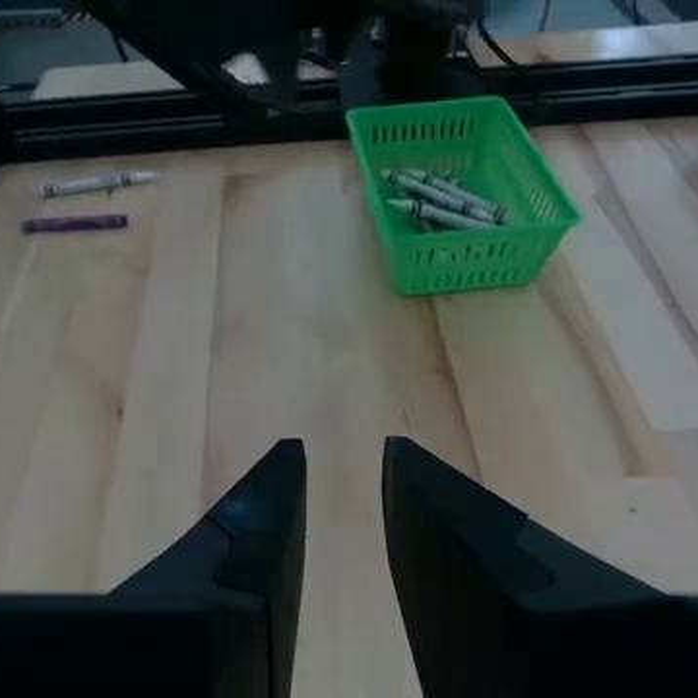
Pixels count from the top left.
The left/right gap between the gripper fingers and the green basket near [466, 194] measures 11 centimetres to the right.
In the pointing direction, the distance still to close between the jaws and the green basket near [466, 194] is 35 centimetres.
